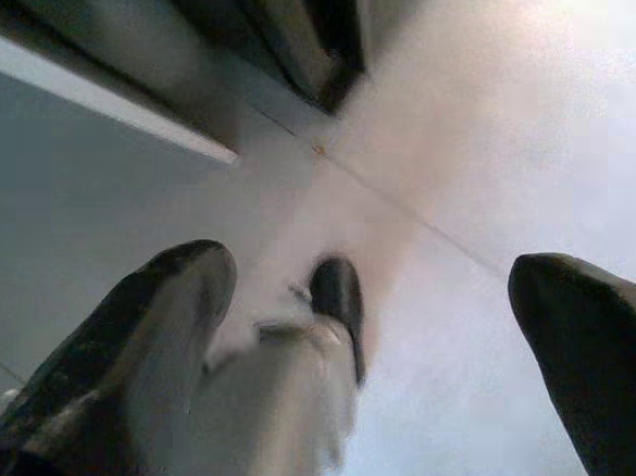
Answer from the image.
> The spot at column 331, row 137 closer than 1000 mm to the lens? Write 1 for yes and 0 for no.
1
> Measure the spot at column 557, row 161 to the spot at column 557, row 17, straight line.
193 mm
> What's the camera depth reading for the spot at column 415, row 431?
608 mm
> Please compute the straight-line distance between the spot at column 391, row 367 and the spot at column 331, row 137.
336 mm
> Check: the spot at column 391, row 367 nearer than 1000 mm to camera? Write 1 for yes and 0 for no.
1
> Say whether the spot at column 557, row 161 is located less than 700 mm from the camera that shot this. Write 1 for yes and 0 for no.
1
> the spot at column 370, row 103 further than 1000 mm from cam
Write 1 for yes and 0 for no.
0
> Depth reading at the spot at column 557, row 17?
575 mm
